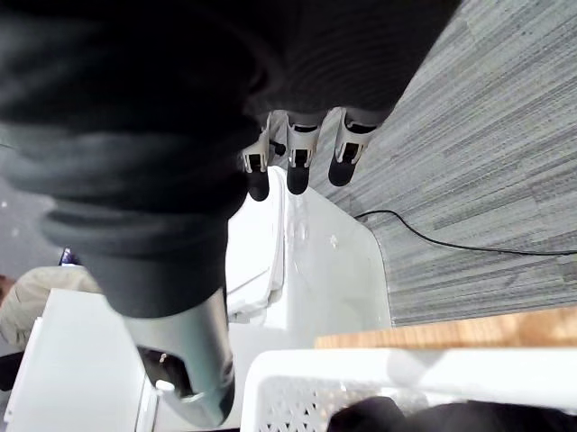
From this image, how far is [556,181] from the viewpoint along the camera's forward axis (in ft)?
1.744

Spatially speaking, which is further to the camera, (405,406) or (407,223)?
(407,223)

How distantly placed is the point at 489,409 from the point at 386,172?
0.809 meters

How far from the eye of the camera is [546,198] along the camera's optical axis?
1.767 ft

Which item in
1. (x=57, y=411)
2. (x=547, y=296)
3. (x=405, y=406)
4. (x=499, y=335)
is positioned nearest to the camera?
(x=499, y=335)

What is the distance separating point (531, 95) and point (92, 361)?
96.8 centimetres

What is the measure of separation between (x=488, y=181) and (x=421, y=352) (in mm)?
665

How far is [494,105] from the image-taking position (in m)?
0.667

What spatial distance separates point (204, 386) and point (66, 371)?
391 millimetres

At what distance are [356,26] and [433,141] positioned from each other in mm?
865

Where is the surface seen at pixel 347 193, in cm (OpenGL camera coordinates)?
(25.0, 12.0, -102.2)

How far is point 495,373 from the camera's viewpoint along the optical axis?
117mm

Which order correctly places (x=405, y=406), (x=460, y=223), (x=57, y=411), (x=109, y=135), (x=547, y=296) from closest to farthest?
(x=109, y=135) → (x=405, y=406) → (x=57, y=411) → (x=547, y=296) → (x=460, y=223)

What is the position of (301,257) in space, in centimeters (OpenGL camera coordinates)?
(4.5, -7.0, -59.5)

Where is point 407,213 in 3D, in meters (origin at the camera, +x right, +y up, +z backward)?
(0.367, 0.035, -0.789)

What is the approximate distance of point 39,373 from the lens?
326 mm

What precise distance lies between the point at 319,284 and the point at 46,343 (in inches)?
18.09

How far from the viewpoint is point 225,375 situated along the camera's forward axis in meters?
0.079

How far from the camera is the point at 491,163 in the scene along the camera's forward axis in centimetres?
64.1

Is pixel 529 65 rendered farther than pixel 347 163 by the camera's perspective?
Yes

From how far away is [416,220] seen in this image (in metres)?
0.761

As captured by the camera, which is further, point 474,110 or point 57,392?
point 474,110

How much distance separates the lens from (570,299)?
0.471 meters
